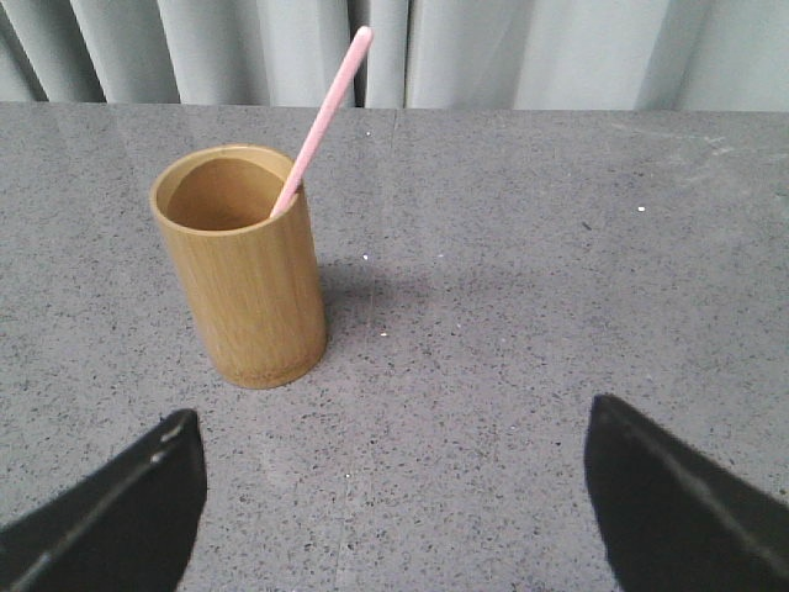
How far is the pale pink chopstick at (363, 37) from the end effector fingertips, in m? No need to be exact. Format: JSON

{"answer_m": 0.19}

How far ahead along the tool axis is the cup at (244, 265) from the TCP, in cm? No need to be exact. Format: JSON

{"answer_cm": 19}

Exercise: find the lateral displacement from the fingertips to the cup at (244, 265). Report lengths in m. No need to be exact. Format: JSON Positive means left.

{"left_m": 0.08}

